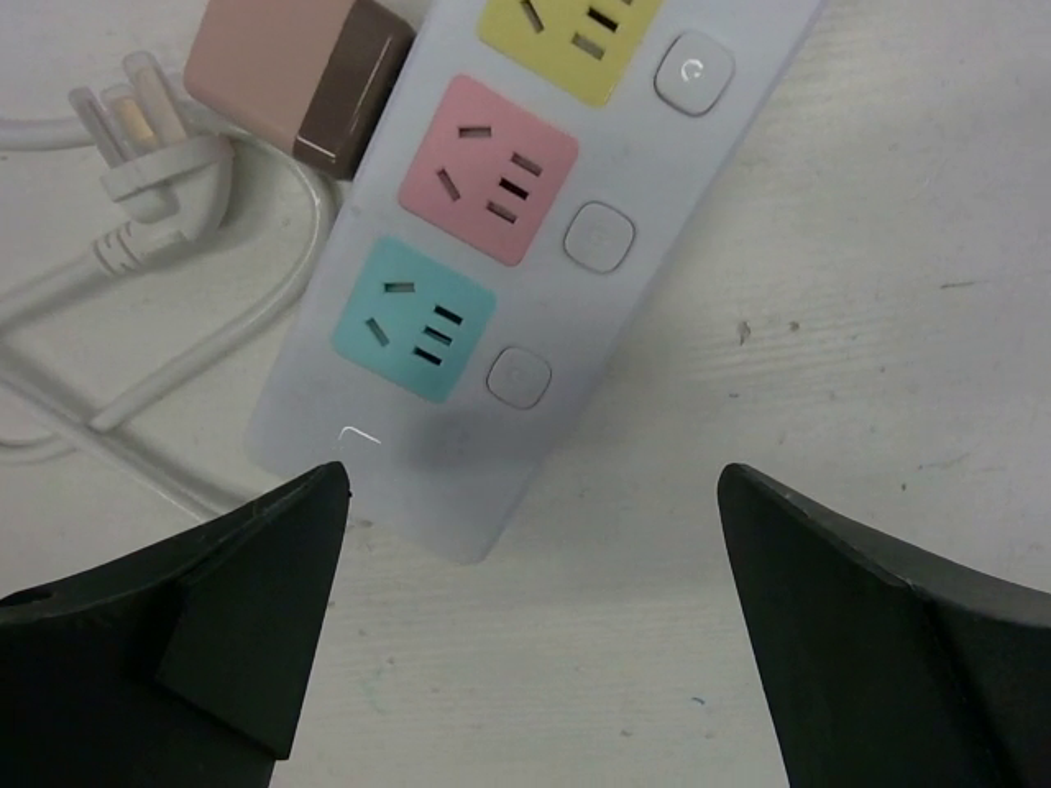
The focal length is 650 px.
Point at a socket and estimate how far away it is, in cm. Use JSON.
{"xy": [490, 168], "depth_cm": 15.6}
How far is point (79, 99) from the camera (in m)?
0.17
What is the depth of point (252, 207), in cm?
18.9
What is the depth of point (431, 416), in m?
0.18
